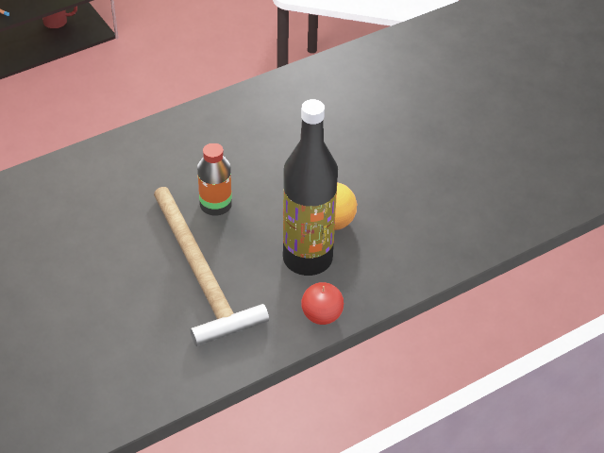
From the camera's point of view, is the bottle seen at (214, 181) or the surface at (428, 43) farther away?

I think the surface at (428, 43).

Checking: how far is the hammer seen at (207, 280) from my camera right now, in feet?

It's 5.5 ft away.

When you look at this picture and think about how far things are from the camera, which would you say is nearer, the surface at (306, 236) or the surface at (580, 304)?

It looks like the surface at (306, 236) is nearer.

depth of the surface at (392, 63)
Give it in feet.

The camera is 6.7 ft from the surface at (392, 63).

